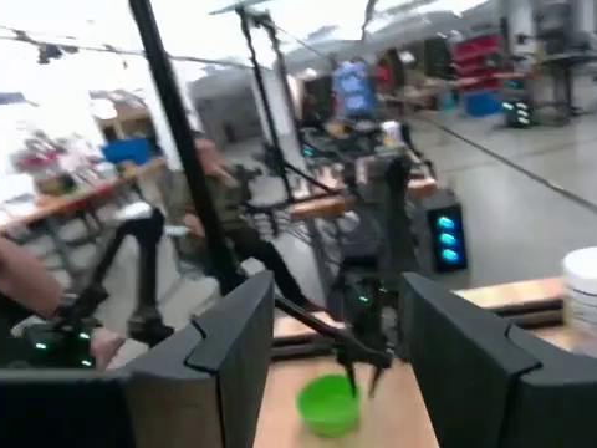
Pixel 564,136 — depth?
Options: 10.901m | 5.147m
5.147m
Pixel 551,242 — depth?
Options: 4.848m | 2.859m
2.859m
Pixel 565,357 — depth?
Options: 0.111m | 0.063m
0.063m
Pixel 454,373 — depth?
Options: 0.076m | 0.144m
0.076m
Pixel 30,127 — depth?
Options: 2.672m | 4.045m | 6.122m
4.045m
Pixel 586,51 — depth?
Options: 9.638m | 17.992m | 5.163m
5.163m
